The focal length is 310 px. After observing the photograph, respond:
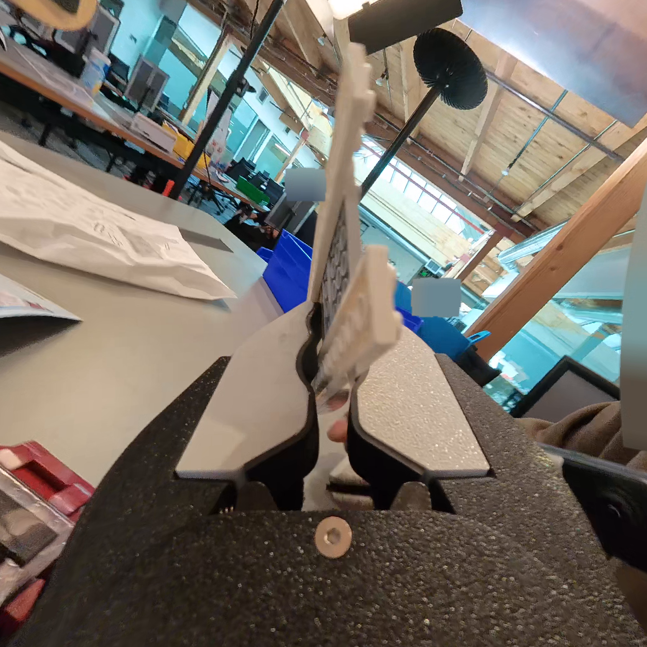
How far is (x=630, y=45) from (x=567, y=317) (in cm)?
400.8

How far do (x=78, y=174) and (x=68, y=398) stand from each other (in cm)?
43.8

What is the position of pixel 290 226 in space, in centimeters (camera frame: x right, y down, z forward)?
(-20.2, -62.0, 202.8)

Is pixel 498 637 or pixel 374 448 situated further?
pixel 374 448

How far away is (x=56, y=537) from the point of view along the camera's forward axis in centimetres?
9.4

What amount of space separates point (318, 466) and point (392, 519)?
0.771ft

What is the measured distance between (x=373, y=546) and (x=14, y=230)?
12.63 inches

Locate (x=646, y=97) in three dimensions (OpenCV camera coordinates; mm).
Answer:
(1723, -1193, 1587)

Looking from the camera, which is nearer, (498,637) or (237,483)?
(498,637)

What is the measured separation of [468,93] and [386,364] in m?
1.847

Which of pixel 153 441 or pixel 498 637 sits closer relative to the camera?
pixel 498 637

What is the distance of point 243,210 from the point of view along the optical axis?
7.429 ft

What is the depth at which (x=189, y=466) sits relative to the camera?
65 mm

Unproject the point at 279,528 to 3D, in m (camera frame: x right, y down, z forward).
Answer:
(-0.007, 0.034, 0.050)

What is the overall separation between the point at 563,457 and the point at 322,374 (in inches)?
7.07

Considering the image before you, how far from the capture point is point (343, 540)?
0.166 feet

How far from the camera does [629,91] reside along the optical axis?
161.0 centimetres

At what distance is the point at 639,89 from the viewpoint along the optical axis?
1.592 meters

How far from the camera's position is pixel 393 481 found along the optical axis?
6.8 cm

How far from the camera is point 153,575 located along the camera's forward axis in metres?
0.046

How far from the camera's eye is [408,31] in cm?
62.3
